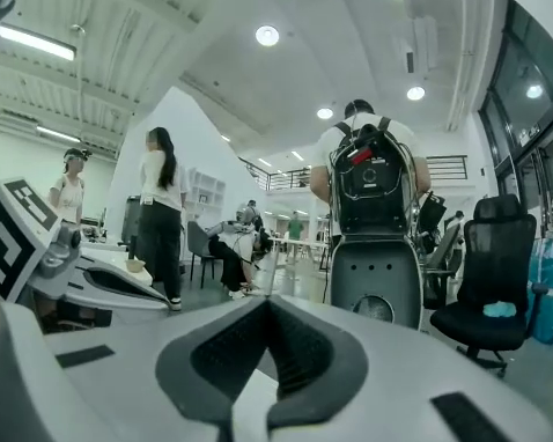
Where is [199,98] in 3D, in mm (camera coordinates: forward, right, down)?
(4413, -2411, -3779)

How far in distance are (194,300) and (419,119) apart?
698.6 centimetres

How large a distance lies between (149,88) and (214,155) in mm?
1848

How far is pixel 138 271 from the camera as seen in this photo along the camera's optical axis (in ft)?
2.426

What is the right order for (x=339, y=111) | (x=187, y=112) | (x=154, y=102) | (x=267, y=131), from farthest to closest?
(x=267, y=131) → (x=339, y=111) → (x=187, y=112) → (x=154, y=102)

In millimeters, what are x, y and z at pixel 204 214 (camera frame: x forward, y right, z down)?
(3132, -1358, -106)

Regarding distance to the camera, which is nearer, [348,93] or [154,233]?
[154,233]

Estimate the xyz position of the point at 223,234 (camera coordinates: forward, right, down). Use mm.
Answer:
(2043, -629, 165)

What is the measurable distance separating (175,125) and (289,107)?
3.921 meters

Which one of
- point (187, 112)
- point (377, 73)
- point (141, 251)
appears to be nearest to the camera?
point (141, 251)

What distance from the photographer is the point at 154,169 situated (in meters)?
1.108

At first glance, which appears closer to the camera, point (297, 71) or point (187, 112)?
point (187, 112)

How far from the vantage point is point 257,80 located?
393.0 centimetres

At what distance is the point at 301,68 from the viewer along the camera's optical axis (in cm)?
348.5

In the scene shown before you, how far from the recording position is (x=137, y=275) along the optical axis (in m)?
0.694

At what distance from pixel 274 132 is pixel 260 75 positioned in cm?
253.3

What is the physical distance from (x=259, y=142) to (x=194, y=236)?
241.46 inches

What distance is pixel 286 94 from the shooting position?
173.27 inches

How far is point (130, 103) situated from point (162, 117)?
534 mm

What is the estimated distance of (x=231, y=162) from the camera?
12.324ft

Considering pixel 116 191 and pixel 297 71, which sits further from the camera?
pixel 297 71

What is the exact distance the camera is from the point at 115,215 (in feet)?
5.325

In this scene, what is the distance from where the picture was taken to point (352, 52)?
2822 millimetres
